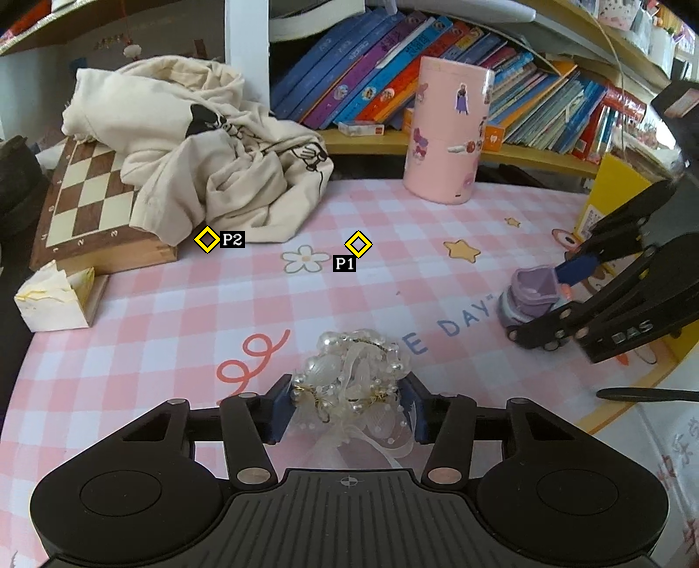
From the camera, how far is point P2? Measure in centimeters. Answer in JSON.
{"estimate_cm": 27.8}
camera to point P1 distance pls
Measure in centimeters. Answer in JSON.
{"estimate_cm": 28.2}
